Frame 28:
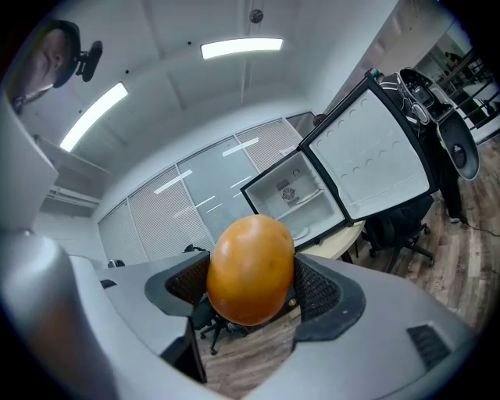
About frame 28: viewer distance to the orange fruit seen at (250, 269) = 65 mm.
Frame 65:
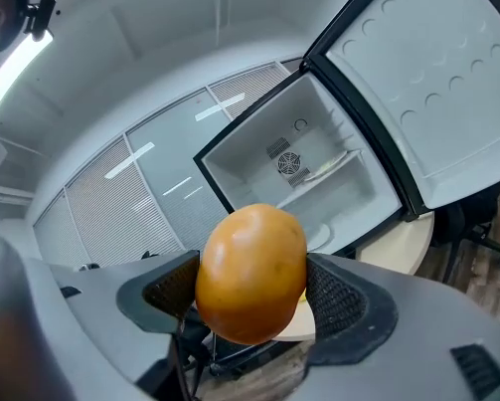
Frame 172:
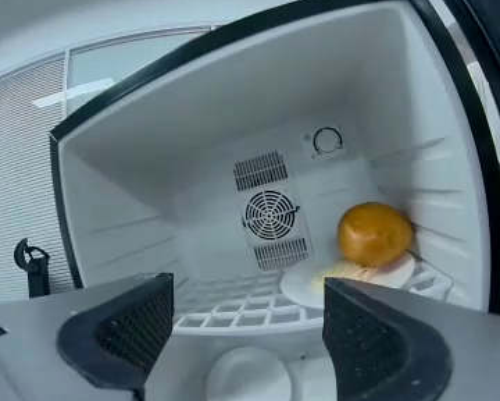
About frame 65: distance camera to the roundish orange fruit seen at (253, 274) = 68 mm.
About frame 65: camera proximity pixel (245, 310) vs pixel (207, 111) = Pixel (245, 310).
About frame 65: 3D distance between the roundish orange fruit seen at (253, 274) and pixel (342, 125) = 407 mm.
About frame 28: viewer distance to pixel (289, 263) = 77 mm.
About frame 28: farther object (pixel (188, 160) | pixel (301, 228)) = Pixel (188, 160).
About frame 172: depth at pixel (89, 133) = 181 mm.
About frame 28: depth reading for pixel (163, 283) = 37 mm.
